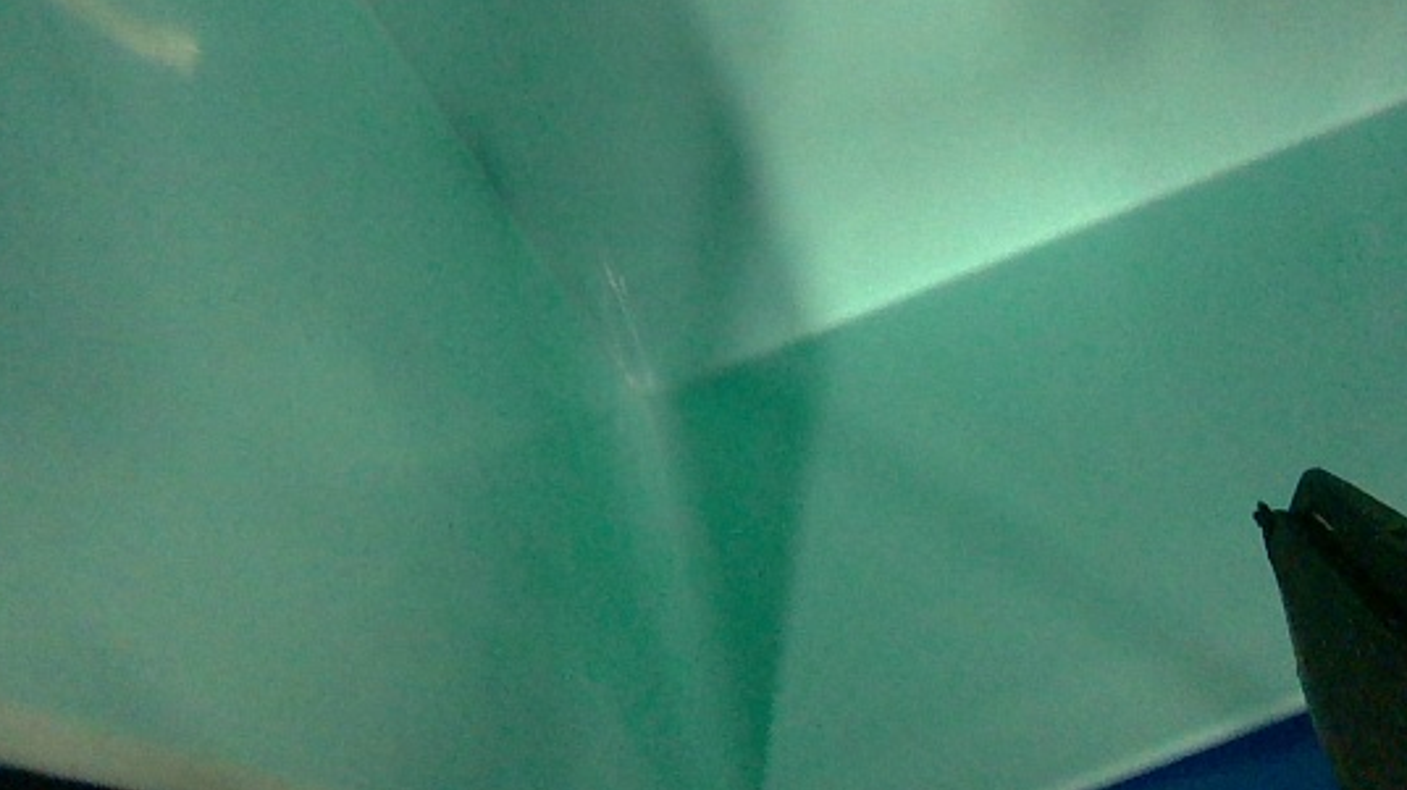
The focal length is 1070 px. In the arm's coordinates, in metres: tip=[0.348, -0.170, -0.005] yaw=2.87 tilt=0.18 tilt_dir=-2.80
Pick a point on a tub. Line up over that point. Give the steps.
Tub: at (668, 156)
Going straight down, the gripper lands at: (706, 170)
Offset right in the image: about -0.007 m
Offset up in the image: about 0.004 m
Image right, in the arm's axes = (cos(yaw), sin(yaw)) = (cos(2.87), sin(2.87)) = (-0.963, 0.268)
Image up, in the arm's axes = (-sin(yaw), cos(yaw)) = (-0.268, -0.963)
Move = offset right * image right + offset up * image up = -0.007 * (-0.963, 0.268) + 0.004 * (-0.268, -0.963) = (0.006, -0.006) m
New position = tip + move = (0.348, -0.170) + (0.006, -0.006) = (0.354, -0.176) m
Distance to move = sqrt(0.006^2 + (-0.006)^2) = 0.008 m
Already lined up (within 0.02 m)? 0.008 < 0.02, so yes
